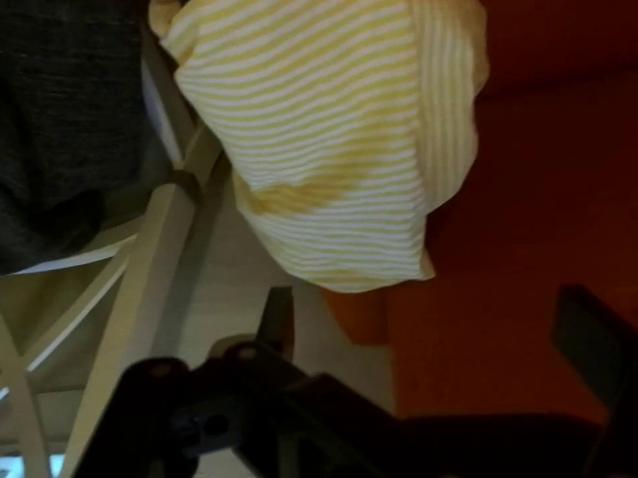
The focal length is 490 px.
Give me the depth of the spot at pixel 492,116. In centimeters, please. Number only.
49.5
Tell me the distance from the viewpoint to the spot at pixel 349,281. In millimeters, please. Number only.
412
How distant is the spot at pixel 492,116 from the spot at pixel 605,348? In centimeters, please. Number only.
41.1
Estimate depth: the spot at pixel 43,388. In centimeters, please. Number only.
55.4
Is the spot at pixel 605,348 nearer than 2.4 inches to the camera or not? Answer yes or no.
no
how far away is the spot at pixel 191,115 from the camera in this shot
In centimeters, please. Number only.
64.4
